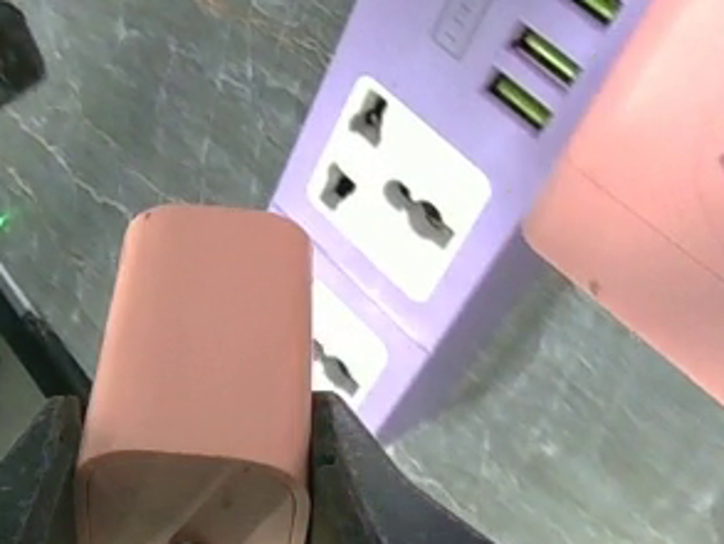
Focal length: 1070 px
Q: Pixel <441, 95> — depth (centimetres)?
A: roughly 19.5cm
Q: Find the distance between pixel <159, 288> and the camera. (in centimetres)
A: roughly 13.1cm
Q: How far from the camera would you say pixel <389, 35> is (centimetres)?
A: roughly 19.7cm
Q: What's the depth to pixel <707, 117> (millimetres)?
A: roughly 135mm
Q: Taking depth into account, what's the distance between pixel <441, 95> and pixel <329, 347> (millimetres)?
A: roughly 69mm
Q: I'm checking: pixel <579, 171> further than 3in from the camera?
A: yes
